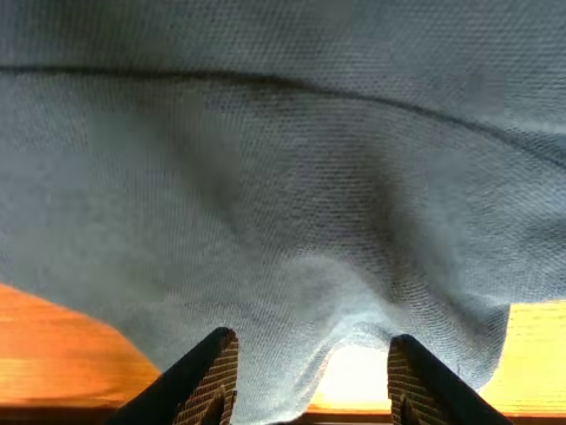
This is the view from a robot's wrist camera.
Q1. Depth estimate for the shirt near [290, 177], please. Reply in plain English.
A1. The shirt near [290, 177] sits about 4.4 in away.

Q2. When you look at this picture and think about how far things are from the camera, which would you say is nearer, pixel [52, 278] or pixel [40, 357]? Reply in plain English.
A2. Pixel [52, 278] is nearer.

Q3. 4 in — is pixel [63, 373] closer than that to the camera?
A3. No.

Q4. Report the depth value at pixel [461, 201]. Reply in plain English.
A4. About 4.4 in from the camera.

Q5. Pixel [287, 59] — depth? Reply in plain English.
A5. Roughly 3.4 in from the viewpoint.

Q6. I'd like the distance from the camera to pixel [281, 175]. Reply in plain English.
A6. It's 4.4 in away.

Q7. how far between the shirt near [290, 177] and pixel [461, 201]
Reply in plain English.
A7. I get 2.1 in.

